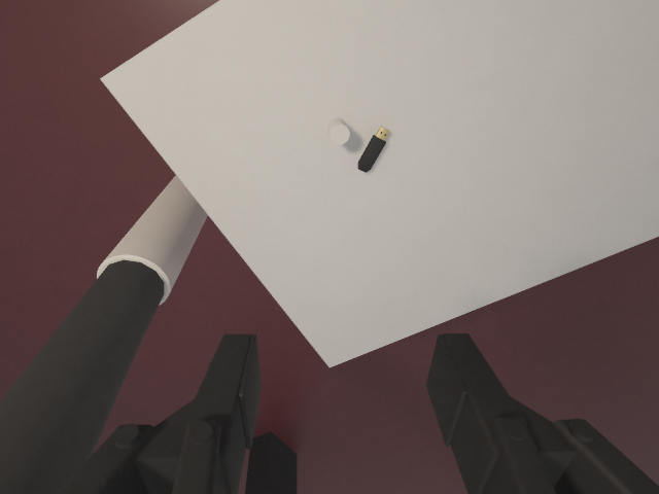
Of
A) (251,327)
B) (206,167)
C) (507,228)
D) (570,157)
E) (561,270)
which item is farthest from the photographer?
(251,327)

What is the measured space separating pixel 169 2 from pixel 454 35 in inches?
29.85

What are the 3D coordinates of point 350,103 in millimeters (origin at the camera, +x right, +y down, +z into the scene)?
(23, -155, 378)

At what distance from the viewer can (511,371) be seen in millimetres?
1624

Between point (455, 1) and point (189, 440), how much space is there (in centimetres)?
41.1

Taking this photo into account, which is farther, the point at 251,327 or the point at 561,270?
the point at 251,327

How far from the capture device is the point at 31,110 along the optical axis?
0.903 meters

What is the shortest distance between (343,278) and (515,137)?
279mm

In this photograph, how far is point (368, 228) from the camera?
46.2cm

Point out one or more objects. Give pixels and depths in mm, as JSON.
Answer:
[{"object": "cap", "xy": [338, 131], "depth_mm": 363}, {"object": "plug", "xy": [373, 149], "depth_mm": 399}]

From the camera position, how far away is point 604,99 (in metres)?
0.396

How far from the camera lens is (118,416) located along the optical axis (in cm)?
158.3

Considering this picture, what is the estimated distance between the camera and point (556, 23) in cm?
35.2

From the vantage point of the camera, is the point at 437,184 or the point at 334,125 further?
the point at 437,184

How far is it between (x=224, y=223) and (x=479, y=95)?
332 mm

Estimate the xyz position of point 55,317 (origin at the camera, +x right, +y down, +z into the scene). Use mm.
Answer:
(-989, 254, 1261)

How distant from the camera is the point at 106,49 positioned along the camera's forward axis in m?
0.846

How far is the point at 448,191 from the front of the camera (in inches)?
17.43
